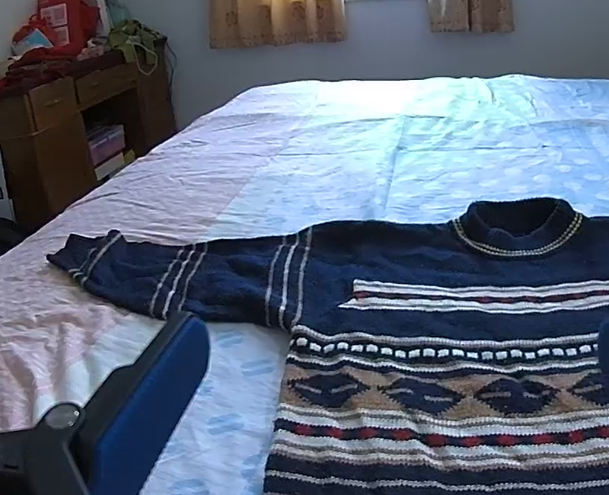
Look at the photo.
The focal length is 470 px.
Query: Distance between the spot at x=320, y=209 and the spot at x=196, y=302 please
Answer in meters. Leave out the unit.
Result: 0.25
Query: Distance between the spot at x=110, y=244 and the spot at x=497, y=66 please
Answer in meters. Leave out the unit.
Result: 2.05
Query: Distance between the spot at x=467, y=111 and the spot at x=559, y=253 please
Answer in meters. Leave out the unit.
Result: 0.67
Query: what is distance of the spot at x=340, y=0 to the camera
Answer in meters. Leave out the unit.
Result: 2.04
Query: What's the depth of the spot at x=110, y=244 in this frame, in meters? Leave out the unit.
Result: 0.61
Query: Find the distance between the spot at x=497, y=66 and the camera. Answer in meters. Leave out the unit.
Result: 2.01
